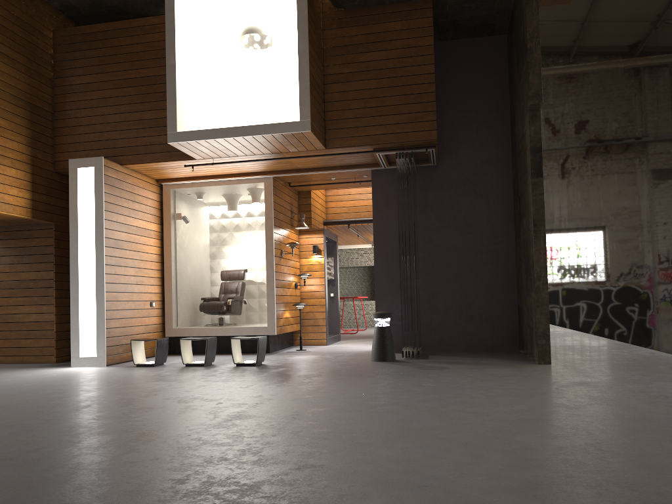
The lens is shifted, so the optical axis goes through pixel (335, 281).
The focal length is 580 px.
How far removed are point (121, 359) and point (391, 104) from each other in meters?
5.52

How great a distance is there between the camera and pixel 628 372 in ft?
20.5

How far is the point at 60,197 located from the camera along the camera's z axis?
9.39 meters

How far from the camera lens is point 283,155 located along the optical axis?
873cm

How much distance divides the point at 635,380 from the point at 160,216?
7832 mm

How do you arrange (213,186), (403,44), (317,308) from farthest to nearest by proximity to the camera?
(317,308) > (213,186) > (403,44)

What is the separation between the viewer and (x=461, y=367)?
7097 millimetres

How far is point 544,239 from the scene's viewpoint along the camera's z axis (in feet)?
23.7

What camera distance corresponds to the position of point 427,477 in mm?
2749

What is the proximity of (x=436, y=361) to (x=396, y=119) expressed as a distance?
11.3 ft

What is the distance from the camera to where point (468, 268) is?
9353 millimetres

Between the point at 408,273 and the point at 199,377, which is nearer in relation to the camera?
the point at 199,377

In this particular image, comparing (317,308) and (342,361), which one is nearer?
(342,361)

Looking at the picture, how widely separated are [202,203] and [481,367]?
22.4 ft

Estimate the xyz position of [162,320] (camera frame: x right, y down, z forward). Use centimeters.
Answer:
(-303, 69, 1016)

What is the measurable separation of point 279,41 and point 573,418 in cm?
772

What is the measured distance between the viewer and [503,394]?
5.03 metres

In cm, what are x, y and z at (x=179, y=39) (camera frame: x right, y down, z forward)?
(-216, -334, 804)

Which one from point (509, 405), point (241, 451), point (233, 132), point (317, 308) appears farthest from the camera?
point (317, 308)

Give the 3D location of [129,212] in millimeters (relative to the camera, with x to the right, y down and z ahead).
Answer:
(-3279, -1092, 9233)

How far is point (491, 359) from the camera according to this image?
799cm

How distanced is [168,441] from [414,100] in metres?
6.16

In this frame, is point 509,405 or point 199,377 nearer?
point 509,405
